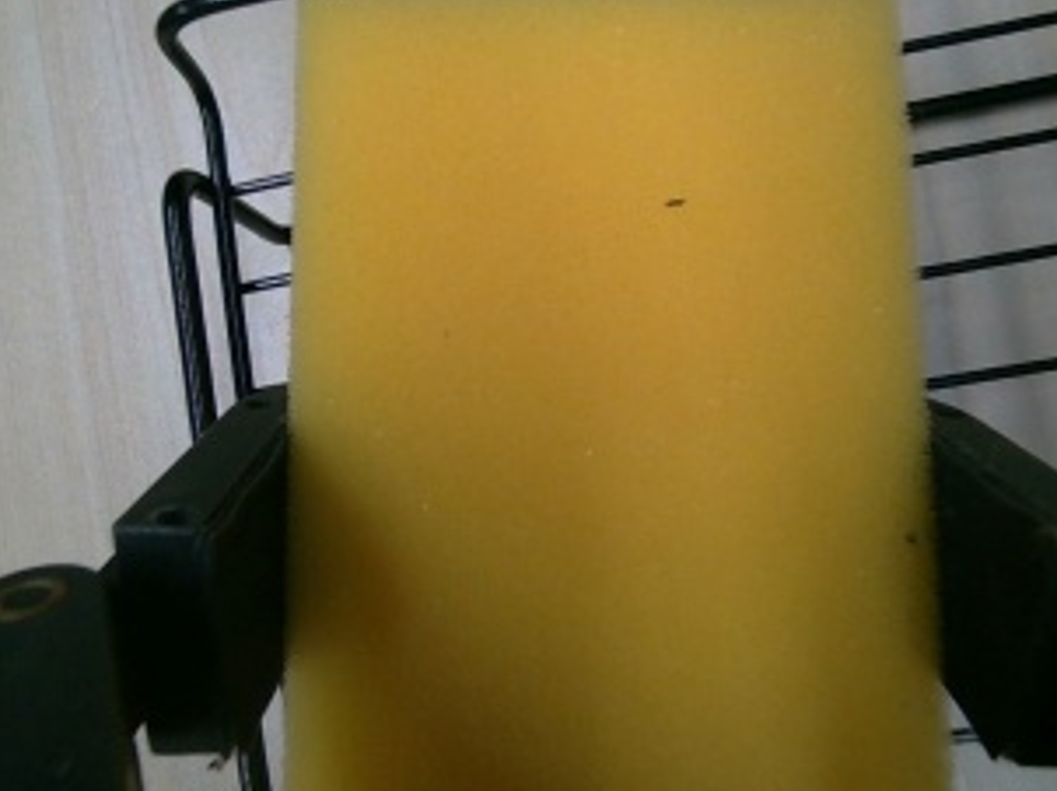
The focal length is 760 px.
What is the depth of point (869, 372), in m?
0.081
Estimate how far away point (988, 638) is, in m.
0.073
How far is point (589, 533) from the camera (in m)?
0.079
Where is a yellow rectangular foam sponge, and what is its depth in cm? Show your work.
Pixel: (610, 561)
Endpoints: (292, 385), (918, 385)
Span in the image = 918 − 292 = 626 px
Actual span ≈ 6.8 cm
Depth = focal length × actual span / span in the image = 760 × 6.8 / 626 = 8.3 cm
